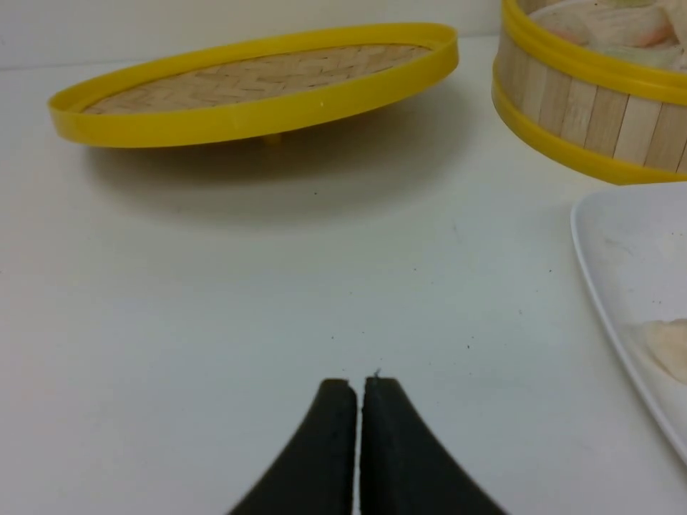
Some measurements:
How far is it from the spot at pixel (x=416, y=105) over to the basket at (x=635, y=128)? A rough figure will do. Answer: Somewhere around 17 cm.
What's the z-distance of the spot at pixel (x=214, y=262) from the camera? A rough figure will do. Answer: 36 cm or so.
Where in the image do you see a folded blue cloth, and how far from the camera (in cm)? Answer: I can't spot any folded blue cloth.
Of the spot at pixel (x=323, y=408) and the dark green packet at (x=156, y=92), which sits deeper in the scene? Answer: I can't answer that: there isn't a dark green packet in the photo.
